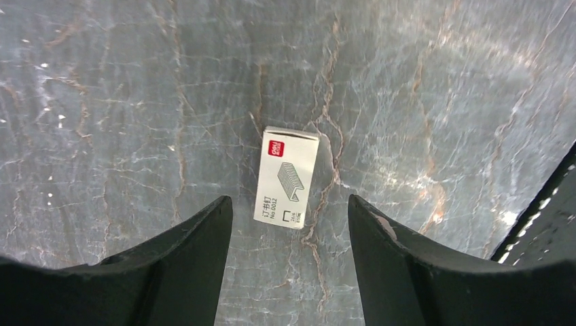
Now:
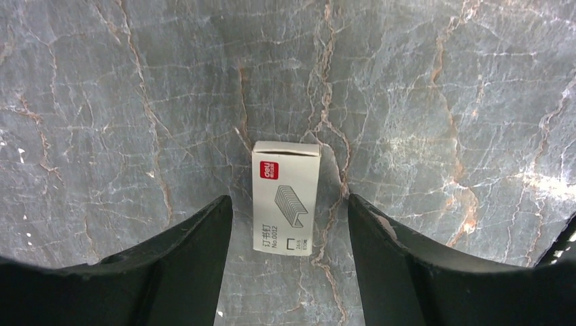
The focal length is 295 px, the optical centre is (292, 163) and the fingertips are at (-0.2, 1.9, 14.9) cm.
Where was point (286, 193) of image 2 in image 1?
[287, 169]
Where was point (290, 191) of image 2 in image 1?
[291, 168]
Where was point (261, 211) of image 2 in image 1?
[264, 184]
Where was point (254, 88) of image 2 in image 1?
[270, 82]
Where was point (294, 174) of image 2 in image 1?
[296, 154]
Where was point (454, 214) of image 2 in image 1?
[426, 204]
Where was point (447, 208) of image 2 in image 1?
[420, 198]
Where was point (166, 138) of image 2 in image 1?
[190, 117]
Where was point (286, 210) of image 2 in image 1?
[286, 185]
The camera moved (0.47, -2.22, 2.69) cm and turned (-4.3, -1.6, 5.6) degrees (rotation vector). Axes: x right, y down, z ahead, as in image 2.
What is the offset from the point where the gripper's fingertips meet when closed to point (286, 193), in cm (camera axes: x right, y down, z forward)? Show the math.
Match in image 1: (287, 169)
Lens distortion: small
Corrected for the turn = (287, 169) rotated by (4.3, 1.6, -5.6) degrees = (295, 147)
Disparity in y = 147 - 193 = -46 px
Pixels from centre = 147 - 163 = -16 px
Depth = (focal length × move down - pixels from centre × move ahead) / disparity = (295 × (-2.22) - (-16) × 2.69) / (-46) = (-654.9 - (-43.04)) / (-46) = -611.86 / (-46) = 13.3 cm
Right of the camera = (x - centre x) × depth / focal length = (286 - 292) × 13.3 / 295 = -0.3 cm
Down from the camera = (y - centre y) × depth / focal length = (193 - 163) × 13.3 / 295 = 1.4 cm
From the fingertips = (right, down, depth) - fingertips = (-0.3, 1.4, 13.3) - (-0.2, 1.9, 14.9) = (-0.1, -0.5, -1.6) cm
Would closing now pinch that exact spot? maybe
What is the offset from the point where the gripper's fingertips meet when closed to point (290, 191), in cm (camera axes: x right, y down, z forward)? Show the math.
Match in image 1: (291, 168)
Lens distortion: small
Corrected for the turn = (291, 168) rotated by (4.3, 1.6, -5.6) degrees = (299, 146)
Disparity in y = 146 - 191 = -45 px
Pixels from centre = 146 - 163 = -17 px
Depth = (focal length × move down - pixels from centre × move ahead) / disparity = (295 × (-2.22) - (-17) × 2.69) / (-45) = (-654.9 - (-45.73)) / (-45) = -609.17 / (-45) = 13.5 cm
Right of the camera = (x - centre x) × depth / focal length = (290 - 292) × 13.5 / 295 = -0.1 cm
Down from the camera = (y - centre y) × depth / focal length = (191 - 163) × 13.5 / 295 = 1.3 cm
From the fingertips = (right, down, depth) - fingertips = (-0.1, 1.3, 13.5) - (-0.2, 1.9, 14.9) = (0.1, -0.6, -1.4) cm
Would closing now pinch that exact spot? maybe
